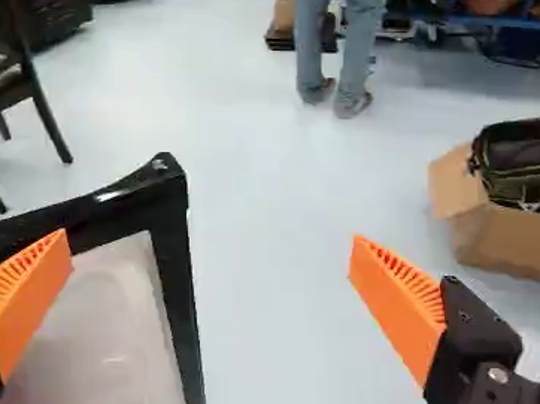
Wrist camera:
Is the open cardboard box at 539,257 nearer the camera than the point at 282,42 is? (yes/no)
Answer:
Yes
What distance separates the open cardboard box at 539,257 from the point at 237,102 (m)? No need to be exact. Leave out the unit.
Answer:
1.41
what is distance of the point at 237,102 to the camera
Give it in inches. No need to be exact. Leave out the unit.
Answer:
76
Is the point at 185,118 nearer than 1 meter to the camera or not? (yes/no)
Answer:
No
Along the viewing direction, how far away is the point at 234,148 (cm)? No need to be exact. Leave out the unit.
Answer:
162
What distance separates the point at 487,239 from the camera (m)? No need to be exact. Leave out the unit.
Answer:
1.13
